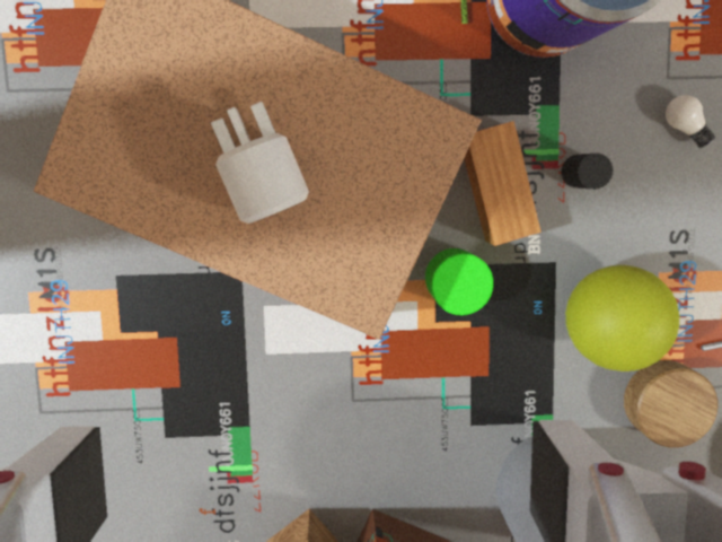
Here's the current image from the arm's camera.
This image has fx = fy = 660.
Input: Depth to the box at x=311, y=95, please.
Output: 35.3 centimetres
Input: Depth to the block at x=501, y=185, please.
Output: 40.7 centimetres
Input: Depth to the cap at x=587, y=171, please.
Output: 40.4 centimetres
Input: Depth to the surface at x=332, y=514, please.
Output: 46.3 centimetres
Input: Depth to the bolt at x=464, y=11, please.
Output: 41.1 centimetres
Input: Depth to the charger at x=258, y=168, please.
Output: 31.4 centimetres
